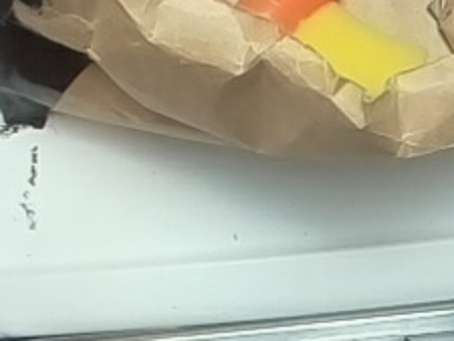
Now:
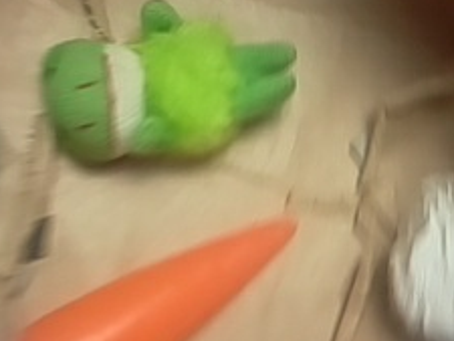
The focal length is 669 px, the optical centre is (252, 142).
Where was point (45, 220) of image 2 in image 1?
out of view
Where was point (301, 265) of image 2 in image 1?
out of view
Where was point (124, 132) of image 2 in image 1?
out of view
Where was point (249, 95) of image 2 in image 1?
out of view
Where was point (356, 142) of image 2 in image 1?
out of view
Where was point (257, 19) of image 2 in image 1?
out of view
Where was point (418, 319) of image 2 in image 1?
out of view
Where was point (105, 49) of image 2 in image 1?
out of view
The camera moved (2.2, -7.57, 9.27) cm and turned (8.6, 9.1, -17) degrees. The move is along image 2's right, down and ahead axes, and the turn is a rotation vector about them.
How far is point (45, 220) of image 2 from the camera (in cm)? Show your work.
In image 1: out of view, so can't triangulate
Estimated depth ~ 21.7 cm
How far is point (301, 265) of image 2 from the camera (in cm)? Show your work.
In image 1: out of view, so can't triangulate
Estimated depth ~ 23.1 cm
